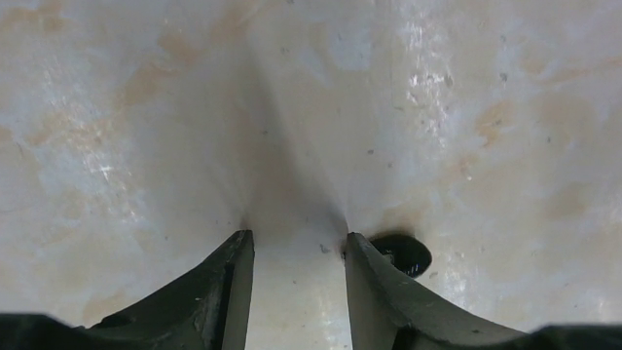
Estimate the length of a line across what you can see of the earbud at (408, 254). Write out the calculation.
Physical span ≈ 2.0 cm
Endpoints: (386, 234), (425, 270)
Span in the image = √((425 − 386)² + (270 − 234)²) = 53 px
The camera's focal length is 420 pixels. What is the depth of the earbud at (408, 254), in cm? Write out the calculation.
Distance from the camera = focal length × physical span / span in the image = 420 × 2.0 / 53 = 15.8 cm
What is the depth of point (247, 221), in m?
0.148
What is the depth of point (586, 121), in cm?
14.3
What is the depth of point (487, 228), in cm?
15.9
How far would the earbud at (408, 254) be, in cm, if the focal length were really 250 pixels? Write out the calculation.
Distance from the camera = focal length × physical span / span in the image = 250 × 2.0 / 53 = 9.4 cm
